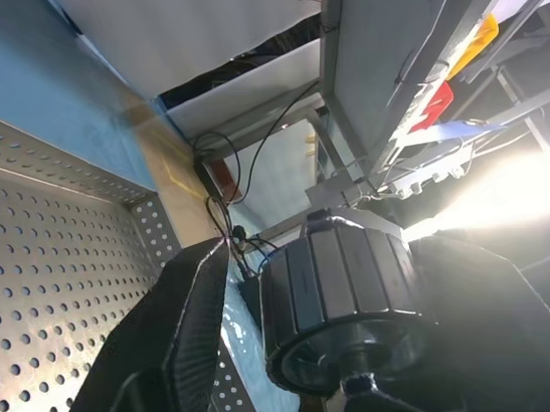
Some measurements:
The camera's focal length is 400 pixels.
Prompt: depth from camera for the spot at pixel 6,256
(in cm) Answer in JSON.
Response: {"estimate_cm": 23.4}

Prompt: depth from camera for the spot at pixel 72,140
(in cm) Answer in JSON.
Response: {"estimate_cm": 39.7}

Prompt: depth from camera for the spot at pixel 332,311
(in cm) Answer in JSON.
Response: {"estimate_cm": 7.4}

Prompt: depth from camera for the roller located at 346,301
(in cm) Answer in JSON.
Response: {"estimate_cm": 7.4}

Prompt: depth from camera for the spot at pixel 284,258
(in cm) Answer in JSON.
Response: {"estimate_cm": 9.0}

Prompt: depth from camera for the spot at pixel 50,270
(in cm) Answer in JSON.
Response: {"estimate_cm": 26.9}

